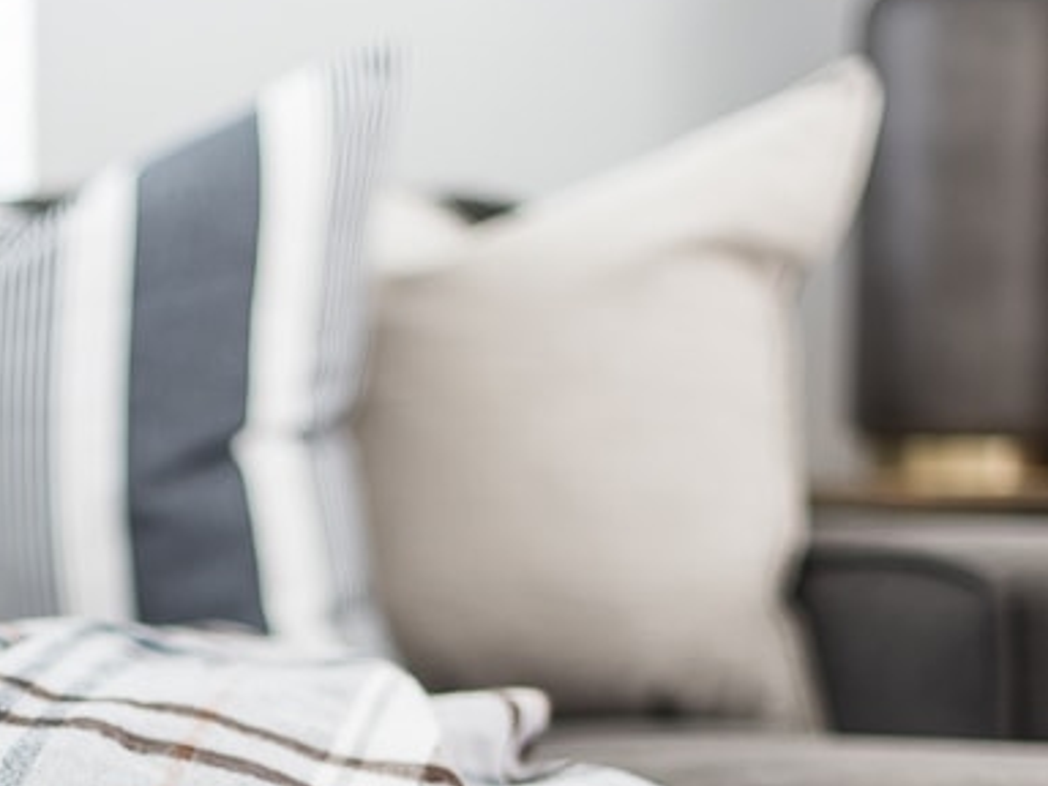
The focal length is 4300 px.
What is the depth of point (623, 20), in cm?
384.5
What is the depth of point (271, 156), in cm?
293.0
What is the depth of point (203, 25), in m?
3.756
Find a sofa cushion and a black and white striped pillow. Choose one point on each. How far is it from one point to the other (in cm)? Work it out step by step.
Sofa cushion: pixel (609, 421), depth ≈ 305.3 cm
Black and white striped pillow: pixel (132, 383), depth ≈ 290.9 cm
Difference across the image ≈ 34.0 cm
Depth difference = 305.3 − 290.9 = 14.4 cm
Straight-line distance = √(difference across the image² + depth difference²) = √(34.0² + 14.4²) = 36.9 cm
